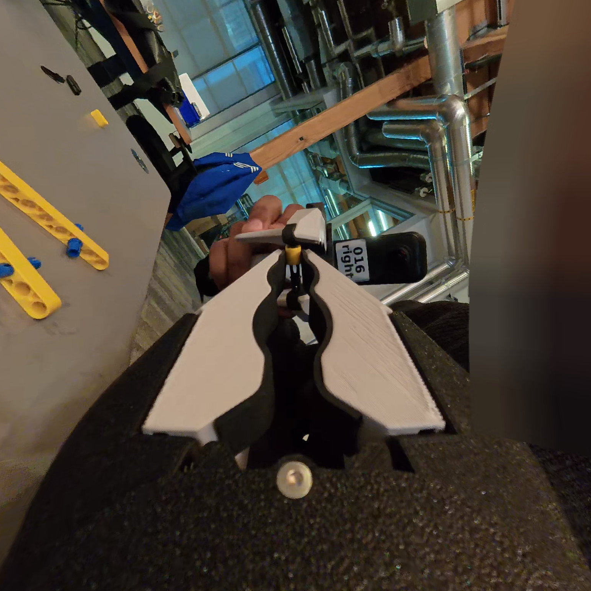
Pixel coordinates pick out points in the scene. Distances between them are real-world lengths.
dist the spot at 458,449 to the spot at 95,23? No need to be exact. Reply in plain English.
Looks like 1.81 metres.
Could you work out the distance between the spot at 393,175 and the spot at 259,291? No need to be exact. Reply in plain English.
The distance is about 4.43 metres.
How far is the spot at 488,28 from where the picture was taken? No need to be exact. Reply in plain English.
Roughly 2.58 metres from the viewpoint.
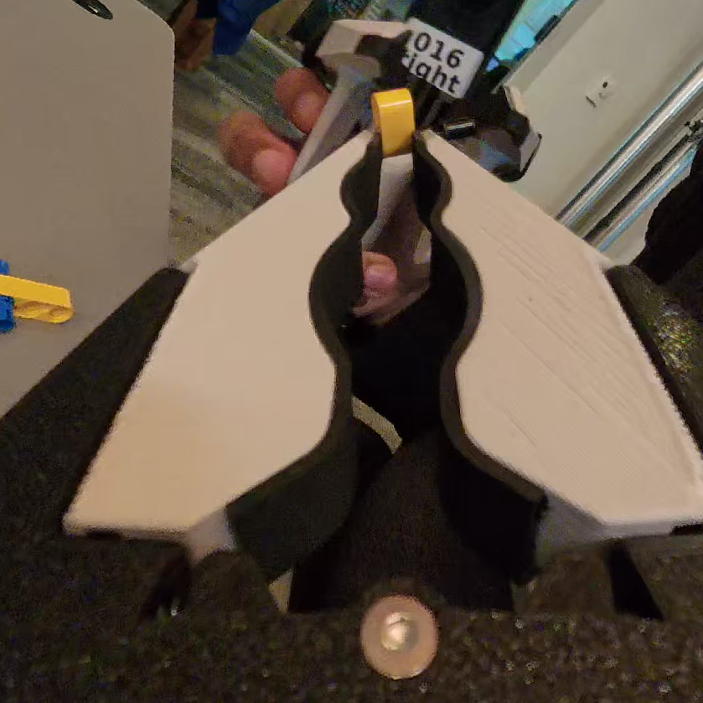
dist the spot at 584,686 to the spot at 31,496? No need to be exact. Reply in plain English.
Looks like 0.05 metres.
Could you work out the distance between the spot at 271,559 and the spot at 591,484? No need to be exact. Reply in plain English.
The distance is about 0.03 metres.
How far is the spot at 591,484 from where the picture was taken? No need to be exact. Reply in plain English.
Roughly 0.07 metres from the viewpoint.
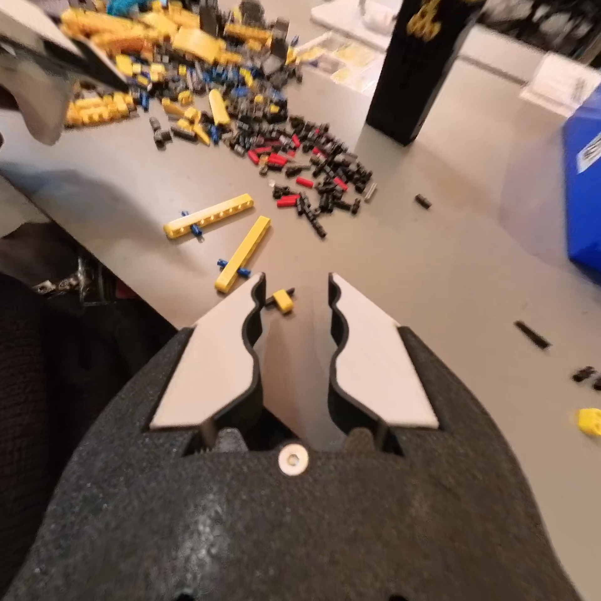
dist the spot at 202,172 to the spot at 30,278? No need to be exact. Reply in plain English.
Looks like 0.20 metres.
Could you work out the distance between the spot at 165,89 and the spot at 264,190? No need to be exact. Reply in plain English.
The distance is about 0.17 metres.
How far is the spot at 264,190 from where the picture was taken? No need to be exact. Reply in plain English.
Roughly 0.22 metres from the viewpoint.
